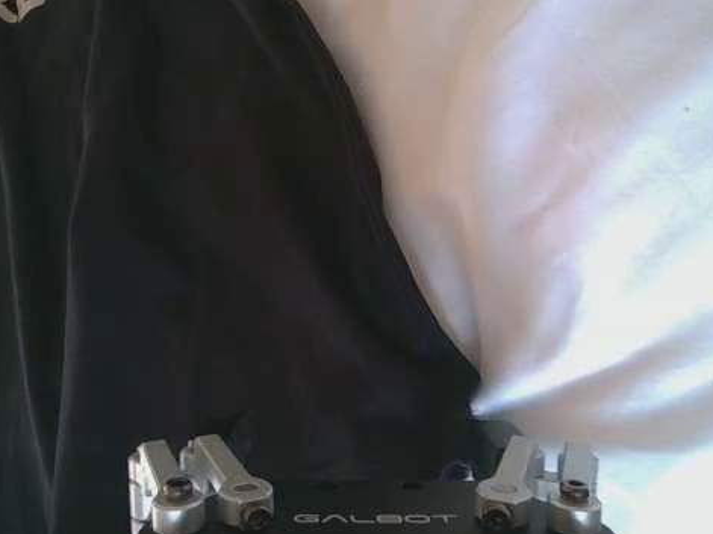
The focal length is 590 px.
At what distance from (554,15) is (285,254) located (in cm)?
12.5

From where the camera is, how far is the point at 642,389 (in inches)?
6.96

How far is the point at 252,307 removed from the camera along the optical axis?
0.796ft

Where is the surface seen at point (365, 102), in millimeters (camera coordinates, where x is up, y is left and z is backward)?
(65, -3, -238)

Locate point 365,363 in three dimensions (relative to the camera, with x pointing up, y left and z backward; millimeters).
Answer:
(-35, -3, -211)

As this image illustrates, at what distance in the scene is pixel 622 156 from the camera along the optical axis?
176 mm

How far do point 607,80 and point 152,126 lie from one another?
0.703 ft

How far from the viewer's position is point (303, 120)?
0.25m

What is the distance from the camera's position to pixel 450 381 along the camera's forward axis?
0.20 meters

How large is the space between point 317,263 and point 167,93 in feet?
0.47

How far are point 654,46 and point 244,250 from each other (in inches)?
6.35

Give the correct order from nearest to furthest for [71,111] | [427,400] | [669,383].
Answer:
1. [669,383]
2. [427,400]
3. [71,111]

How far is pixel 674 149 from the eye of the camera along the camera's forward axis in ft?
0.55

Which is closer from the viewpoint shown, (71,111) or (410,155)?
(410,155)

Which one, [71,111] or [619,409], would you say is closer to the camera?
[619,409]

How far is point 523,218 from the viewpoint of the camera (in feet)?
0.64

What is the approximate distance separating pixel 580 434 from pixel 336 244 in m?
0.11

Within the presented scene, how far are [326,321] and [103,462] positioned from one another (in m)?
0.12

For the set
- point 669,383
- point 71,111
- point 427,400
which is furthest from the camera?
point 71,111

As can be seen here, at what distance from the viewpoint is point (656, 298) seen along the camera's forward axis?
17.2 centimetres

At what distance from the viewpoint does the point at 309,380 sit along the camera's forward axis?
8.69 inches

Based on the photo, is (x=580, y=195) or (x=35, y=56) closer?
(x=580, y=195)

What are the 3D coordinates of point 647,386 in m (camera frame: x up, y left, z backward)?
(-0.035, -0.085, -0.176)
